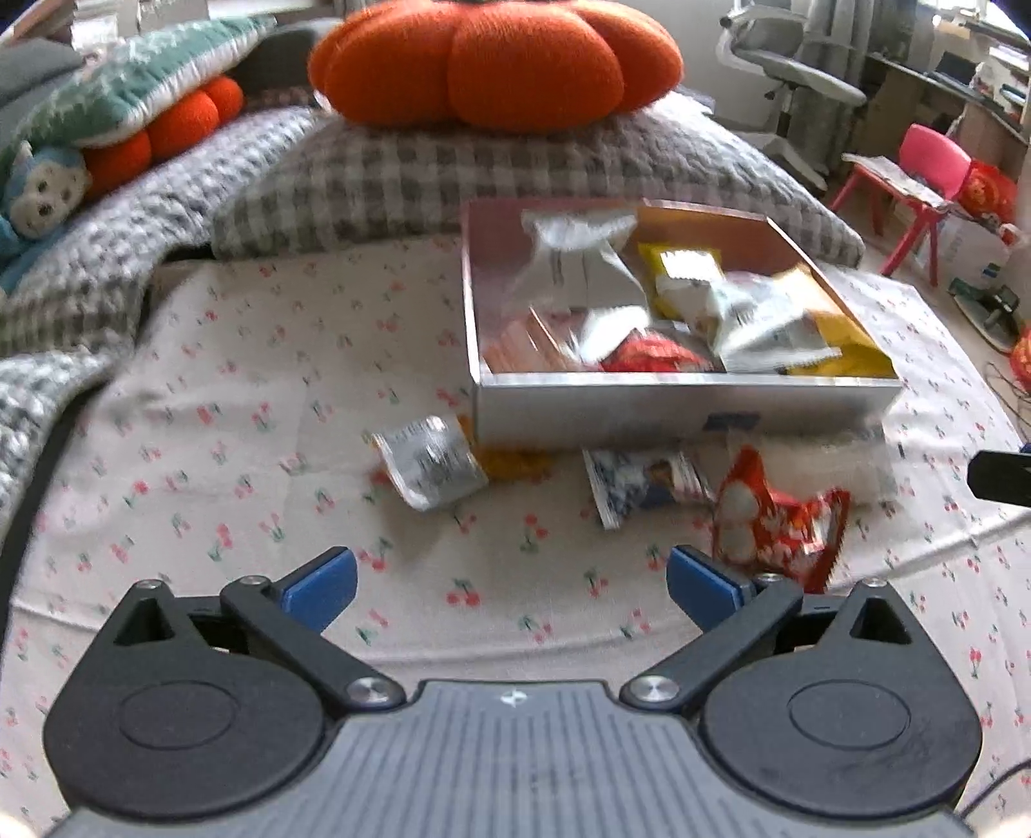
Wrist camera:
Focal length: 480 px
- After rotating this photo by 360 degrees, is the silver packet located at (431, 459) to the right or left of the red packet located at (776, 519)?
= left
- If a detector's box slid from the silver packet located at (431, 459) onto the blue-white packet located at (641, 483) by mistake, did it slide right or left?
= right
